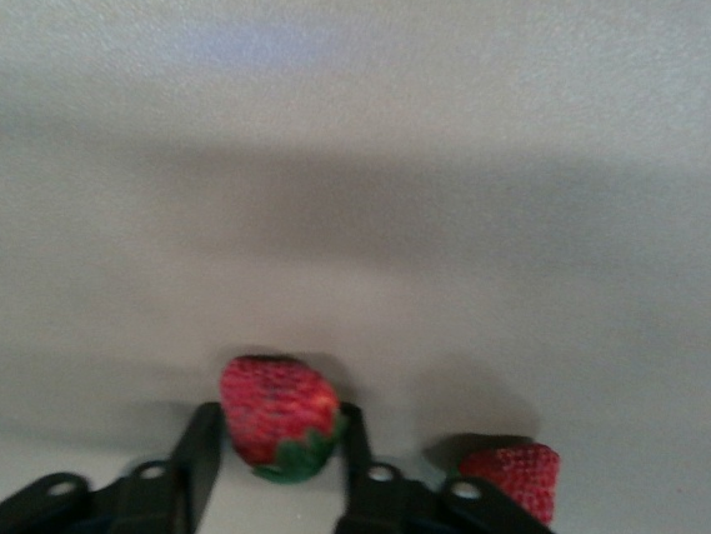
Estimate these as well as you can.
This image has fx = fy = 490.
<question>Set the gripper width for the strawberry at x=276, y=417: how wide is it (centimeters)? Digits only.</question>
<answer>3.3</answer>
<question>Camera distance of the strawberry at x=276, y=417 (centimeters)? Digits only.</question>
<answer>13.0</answer>
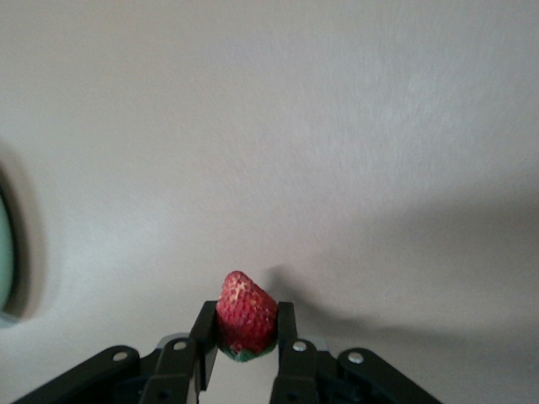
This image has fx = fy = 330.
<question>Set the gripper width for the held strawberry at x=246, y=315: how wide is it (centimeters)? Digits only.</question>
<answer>2.6</answer>
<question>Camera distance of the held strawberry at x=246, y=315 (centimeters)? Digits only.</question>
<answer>13.9</answer>
